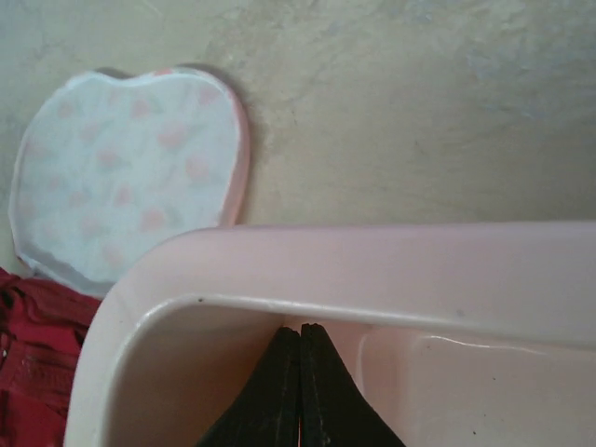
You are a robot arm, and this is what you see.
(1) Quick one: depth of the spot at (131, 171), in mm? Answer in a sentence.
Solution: I'd say 305 millimetres.
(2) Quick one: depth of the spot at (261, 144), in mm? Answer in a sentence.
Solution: I'd say 240 millimetres.
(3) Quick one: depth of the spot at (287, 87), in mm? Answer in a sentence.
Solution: I'd say 236 millimetres.
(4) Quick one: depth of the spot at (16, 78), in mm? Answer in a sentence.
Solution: I'd say 455 millimetres.
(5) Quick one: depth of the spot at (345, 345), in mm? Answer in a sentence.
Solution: I'd say 178 millimetres.
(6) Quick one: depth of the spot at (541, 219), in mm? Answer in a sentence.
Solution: I'd say 156 millimetres.
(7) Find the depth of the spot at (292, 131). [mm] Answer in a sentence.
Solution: It's roughly 229 millimetres from the lens.
